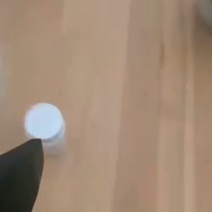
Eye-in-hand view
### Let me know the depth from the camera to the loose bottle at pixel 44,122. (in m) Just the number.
0.262

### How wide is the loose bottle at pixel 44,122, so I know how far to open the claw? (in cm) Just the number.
3.8

